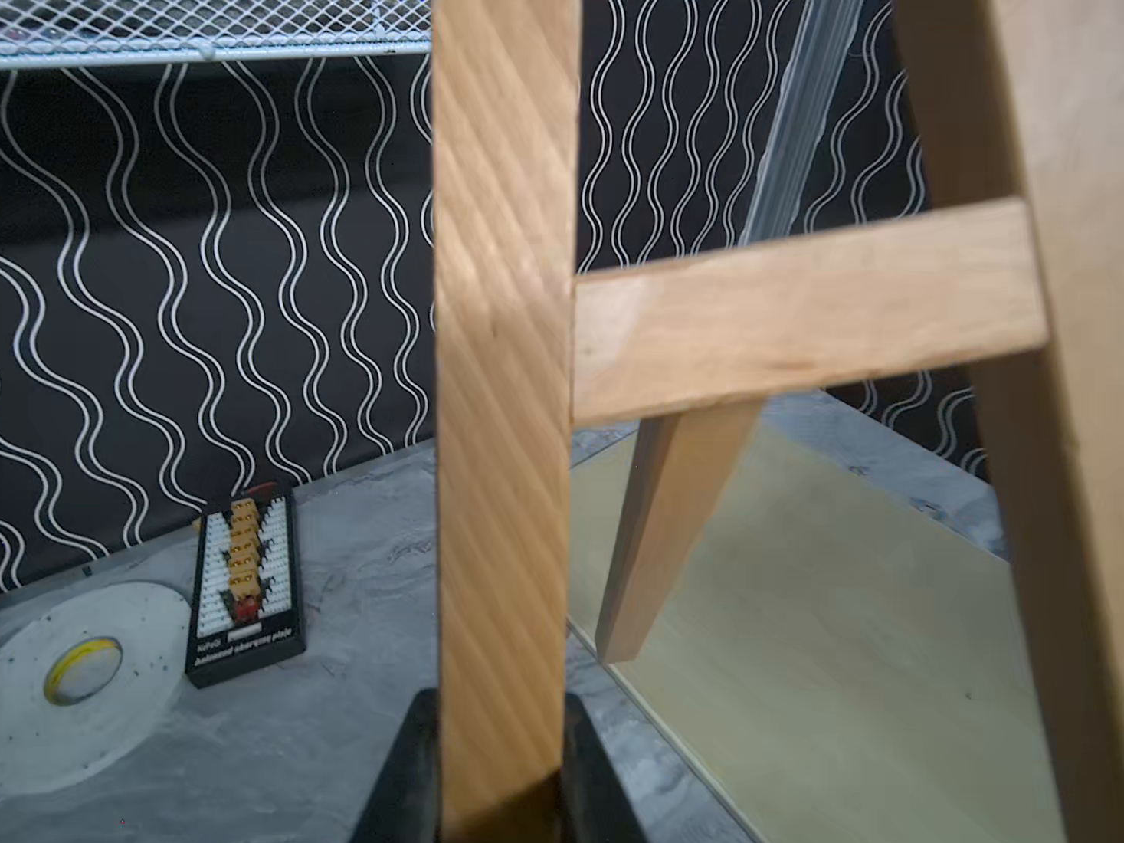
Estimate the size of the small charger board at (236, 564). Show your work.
Real size ≈ 12.1 cm
Edges: (231, 503), (246, 671)
Size in pixels = √((246 - 231)² + (671 - 503)²) = 169 px
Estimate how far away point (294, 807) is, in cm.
27.3
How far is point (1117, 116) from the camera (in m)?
0.071
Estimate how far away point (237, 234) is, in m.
0.346
